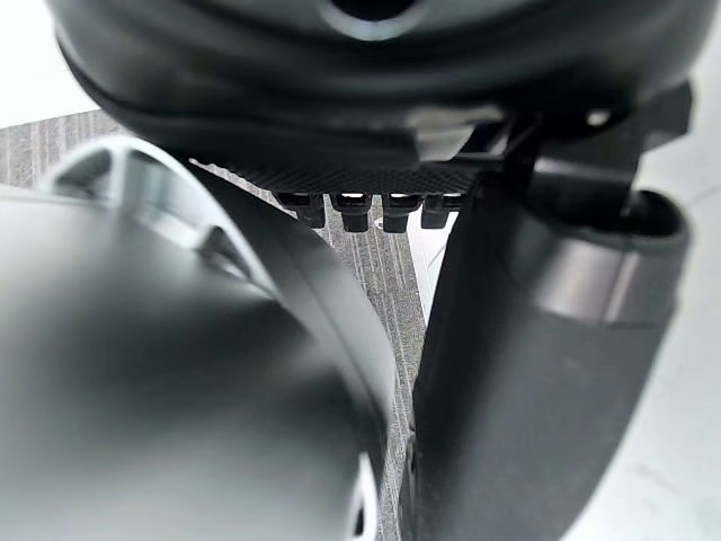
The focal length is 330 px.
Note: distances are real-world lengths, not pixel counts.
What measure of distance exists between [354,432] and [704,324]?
0.137 m

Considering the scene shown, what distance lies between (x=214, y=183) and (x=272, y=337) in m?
0.034

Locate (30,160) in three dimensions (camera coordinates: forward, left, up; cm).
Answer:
(60.4, 64.6, 23.7)

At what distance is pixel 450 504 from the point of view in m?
0.064

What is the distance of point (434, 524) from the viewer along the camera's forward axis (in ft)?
0.222

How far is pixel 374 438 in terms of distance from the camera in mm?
70

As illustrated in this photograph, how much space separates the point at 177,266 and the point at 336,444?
0.046m

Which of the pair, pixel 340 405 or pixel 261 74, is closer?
pixel 261 74

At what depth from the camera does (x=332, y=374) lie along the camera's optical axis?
2.70 inches

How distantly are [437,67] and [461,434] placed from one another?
0.185 feet

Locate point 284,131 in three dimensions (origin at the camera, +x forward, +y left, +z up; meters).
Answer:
(0.052, 0.015, 0.025)

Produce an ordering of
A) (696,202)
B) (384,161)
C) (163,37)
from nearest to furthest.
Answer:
(163,37) → (384,161) → (696,202)

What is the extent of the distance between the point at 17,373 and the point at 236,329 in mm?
29

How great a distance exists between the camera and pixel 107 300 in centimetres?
5.5

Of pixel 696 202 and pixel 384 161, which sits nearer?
pixel 384 161

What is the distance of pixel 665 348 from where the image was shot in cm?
13.2

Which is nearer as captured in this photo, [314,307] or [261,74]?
[261,74]

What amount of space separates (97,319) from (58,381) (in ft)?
0.035

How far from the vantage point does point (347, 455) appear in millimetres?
63

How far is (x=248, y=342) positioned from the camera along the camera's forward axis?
0.061 m

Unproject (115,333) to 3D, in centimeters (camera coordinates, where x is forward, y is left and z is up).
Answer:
(5.3, 4.2, -0.7)

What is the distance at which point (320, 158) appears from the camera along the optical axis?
0.060 m

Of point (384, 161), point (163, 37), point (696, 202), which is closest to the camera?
point (163, 37)
